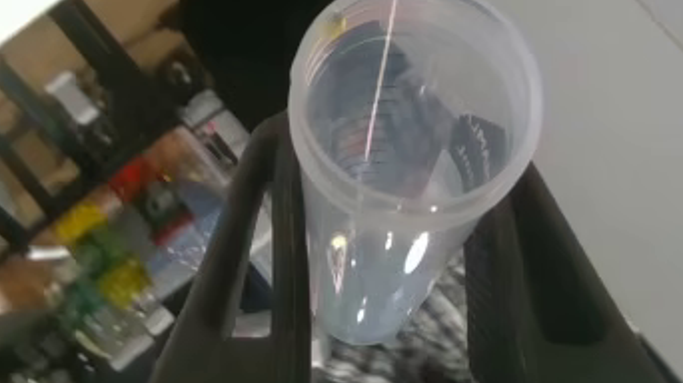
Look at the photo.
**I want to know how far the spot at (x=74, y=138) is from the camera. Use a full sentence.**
The distance between the lens and the spot at (x=74, y=138) is 929 mm.

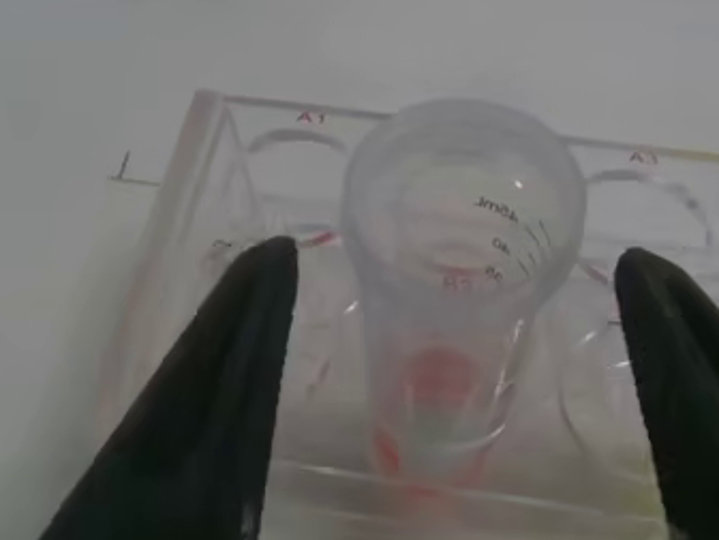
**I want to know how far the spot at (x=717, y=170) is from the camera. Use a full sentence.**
The distance between the lens and the spot at (x=717, y=170) is 232 mm.

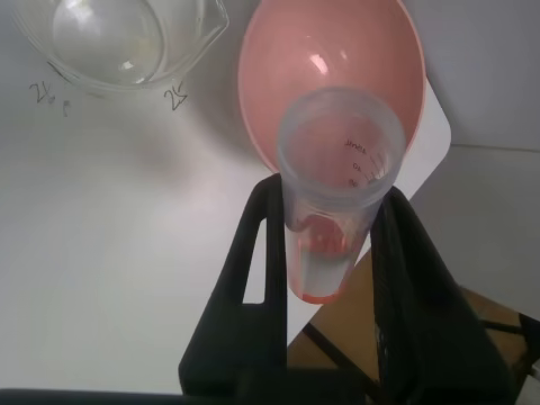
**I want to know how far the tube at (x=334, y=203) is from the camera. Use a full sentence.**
The distance between the lens and the tube at (x=334, y=203) is 100 mm.

